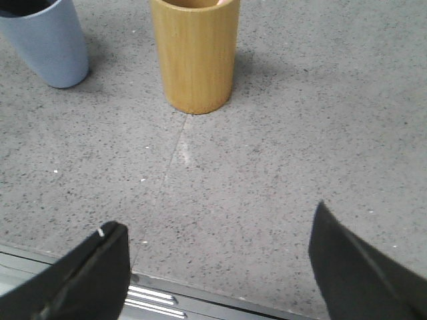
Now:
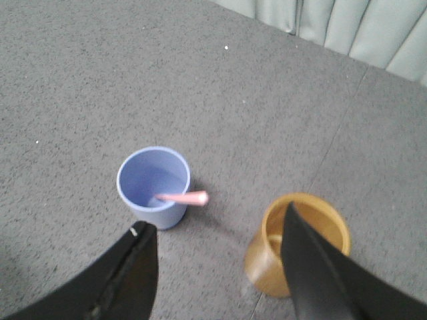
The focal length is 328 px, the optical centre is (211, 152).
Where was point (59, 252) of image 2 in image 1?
out of view
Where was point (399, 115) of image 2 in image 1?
out of view
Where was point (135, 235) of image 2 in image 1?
on the gripper
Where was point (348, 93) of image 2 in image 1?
out of view
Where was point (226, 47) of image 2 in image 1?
out of view
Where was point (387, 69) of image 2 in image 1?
out of view
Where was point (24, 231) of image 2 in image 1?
out of view
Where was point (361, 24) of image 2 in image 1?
out of view
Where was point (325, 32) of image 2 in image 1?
out of view
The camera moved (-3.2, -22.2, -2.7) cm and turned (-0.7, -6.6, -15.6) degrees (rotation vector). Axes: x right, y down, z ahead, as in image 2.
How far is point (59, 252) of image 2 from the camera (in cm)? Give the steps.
In image 1: out of view, so can't triangulate
Depth ≈ 41.5 cm
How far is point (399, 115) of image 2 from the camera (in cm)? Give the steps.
In image 1: out of view, so can't triangulate
Depth ≈ 55.2 cm
